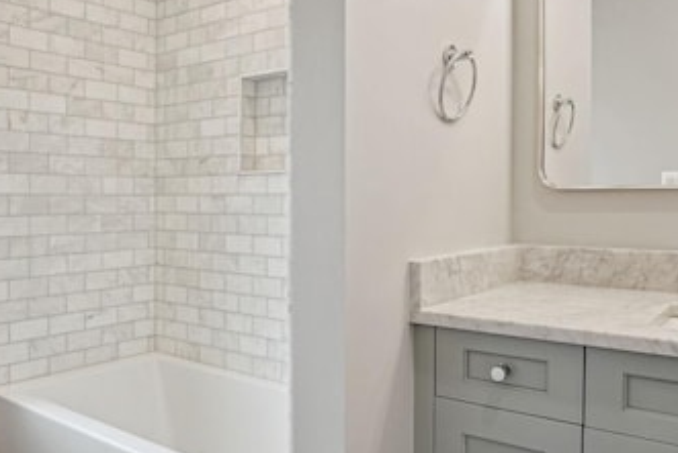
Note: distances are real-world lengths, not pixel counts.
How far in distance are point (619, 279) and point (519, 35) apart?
2.66ft

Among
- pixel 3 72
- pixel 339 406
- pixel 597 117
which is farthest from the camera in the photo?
pixel 3 72

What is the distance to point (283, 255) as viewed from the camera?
2.53 meters

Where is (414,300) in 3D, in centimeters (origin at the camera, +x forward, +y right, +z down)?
(151, 18, 18)

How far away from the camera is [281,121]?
8.61ft

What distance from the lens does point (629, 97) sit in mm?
1793

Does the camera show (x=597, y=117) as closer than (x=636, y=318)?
No

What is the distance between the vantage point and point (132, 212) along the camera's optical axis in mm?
2917

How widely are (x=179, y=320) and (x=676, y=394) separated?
223cm

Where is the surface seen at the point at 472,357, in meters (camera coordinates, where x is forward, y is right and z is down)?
(1.46, 0.31, 0.30)

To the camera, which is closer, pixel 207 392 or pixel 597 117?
pixel 597 117

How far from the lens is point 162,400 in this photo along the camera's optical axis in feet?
9.55

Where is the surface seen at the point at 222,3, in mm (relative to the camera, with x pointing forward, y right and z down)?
(2701, -510, -975)

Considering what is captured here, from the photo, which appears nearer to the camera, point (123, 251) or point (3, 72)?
point (3, 72)

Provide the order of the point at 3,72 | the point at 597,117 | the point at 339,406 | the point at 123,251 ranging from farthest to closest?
1. the point at 123,251
2. the point at 3,72
3. the point at 597,117
4. the point at 339,406

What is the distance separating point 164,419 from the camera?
2889mm

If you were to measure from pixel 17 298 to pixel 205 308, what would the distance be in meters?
0.77

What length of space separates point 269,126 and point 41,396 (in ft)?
4.67

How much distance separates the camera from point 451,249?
169 centimetres

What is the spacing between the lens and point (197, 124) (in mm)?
2811

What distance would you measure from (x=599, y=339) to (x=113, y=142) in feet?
7.46

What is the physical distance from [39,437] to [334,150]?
1.63 meters

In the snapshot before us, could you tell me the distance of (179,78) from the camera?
288 cm
